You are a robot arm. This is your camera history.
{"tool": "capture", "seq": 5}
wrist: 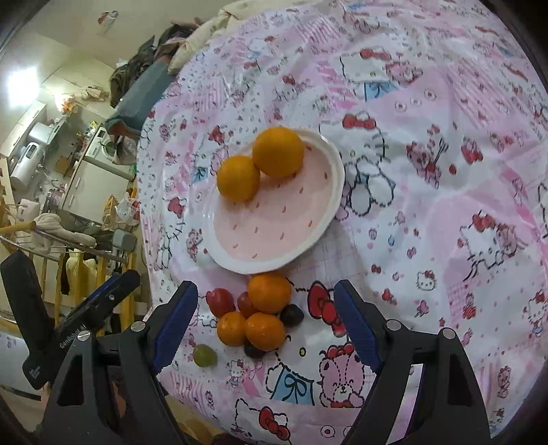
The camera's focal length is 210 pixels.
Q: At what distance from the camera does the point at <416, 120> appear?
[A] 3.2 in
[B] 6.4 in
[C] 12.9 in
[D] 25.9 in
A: B
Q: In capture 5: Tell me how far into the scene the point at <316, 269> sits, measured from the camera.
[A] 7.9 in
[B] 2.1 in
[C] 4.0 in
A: A
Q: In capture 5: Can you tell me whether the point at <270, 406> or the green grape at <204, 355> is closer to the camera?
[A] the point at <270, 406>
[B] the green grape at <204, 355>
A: A
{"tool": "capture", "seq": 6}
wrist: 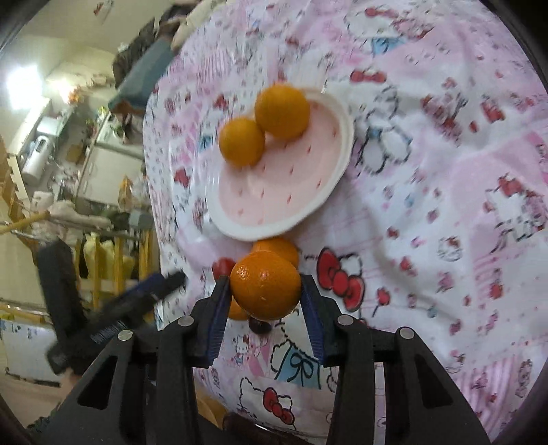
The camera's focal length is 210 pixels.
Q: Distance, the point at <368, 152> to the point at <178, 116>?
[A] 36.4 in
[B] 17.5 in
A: B
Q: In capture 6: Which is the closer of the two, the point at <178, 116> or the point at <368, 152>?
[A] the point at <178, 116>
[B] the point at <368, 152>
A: B
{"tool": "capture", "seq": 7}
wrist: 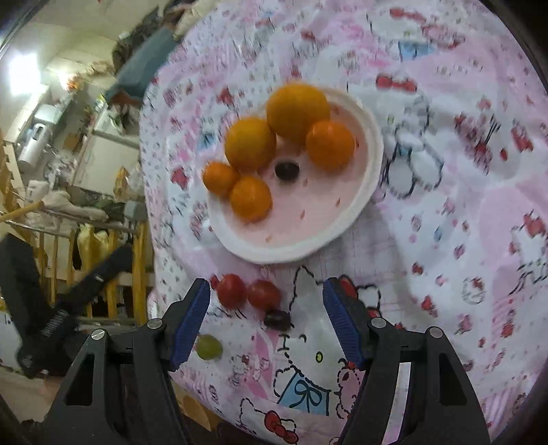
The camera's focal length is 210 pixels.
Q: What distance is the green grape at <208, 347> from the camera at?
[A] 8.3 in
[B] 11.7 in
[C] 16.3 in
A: A
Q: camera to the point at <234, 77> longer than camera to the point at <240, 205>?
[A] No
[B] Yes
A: B
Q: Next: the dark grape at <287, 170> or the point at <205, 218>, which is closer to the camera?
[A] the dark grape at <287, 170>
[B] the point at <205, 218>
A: A
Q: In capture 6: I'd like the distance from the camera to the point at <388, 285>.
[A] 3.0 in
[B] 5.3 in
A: B
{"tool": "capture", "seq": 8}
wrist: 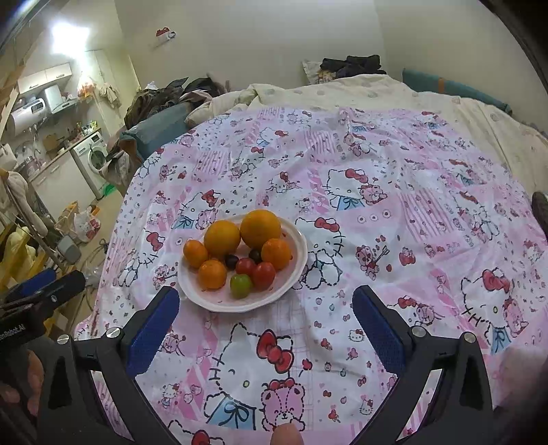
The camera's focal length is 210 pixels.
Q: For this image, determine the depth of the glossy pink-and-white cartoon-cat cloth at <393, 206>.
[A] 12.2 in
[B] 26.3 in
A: A
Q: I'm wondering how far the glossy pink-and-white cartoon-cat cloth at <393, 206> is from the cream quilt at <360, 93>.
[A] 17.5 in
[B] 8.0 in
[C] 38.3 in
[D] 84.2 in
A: C
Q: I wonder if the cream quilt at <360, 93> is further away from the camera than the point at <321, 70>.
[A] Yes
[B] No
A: B
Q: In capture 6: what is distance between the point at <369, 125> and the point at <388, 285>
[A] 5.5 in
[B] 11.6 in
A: A
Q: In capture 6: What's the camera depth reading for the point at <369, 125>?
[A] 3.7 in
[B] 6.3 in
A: B
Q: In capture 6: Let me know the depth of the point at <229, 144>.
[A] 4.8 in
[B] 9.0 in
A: B
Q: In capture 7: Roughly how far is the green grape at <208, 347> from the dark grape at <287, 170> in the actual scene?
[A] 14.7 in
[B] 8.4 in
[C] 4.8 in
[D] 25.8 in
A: B
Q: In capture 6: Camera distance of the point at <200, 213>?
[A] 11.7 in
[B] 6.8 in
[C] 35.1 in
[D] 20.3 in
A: A
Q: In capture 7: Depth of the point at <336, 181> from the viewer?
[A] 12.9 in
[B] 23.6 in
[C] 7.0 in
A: C
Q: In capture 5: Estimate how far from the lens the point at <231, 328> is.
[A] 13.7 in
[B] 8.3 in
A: B
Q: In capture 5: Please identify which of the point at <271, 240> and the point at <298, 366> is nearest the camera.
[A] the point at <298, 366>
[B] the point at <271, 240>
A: A
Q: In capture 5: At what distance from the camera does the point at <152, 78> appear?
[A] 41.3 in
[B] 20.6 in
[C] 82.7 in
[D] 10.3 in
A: B
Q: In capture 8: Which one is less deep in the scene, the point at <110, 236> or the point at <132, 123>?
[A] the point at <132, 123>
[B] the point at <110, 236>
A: A
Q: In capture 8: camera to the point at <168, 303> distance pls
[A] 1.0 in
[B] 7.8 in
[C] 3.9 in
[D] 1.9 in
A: C
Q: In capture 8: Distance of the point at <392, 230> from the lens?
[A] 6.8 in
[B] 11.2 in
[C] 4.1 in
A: B
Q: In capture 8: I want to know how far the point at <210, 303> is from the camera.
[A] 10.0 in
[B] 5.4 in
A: A
